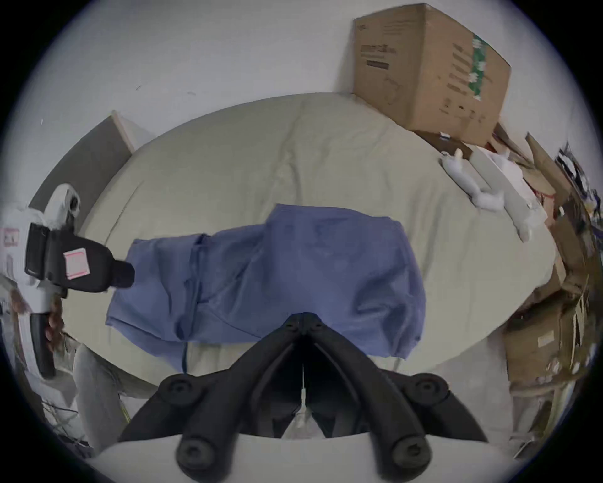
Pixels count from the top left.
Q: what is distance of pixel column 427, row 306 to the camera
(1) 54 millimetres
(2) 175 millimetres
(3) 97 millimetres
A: 2
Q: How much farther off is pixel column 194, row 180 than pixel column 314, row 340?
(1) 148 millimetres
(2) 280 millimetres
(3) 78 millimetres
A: 2
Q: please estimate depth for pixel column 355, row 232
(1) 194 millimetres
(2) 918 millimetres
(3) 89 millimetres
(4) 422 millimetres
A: 1
